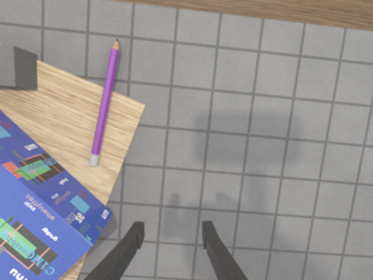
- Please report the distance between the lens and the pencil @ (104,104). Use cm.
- 26.0 centimeters
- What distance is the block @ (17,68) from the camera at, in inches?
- 9.0 inches
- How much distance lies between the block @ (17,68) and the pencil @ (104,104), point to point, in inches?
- 3.3 inches
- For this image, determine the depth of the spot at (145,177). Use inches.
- 11.2 inches
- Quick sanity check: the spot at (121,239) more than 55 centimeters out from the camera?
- Nope
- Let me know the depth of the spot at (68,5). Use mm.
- 255 millimeters
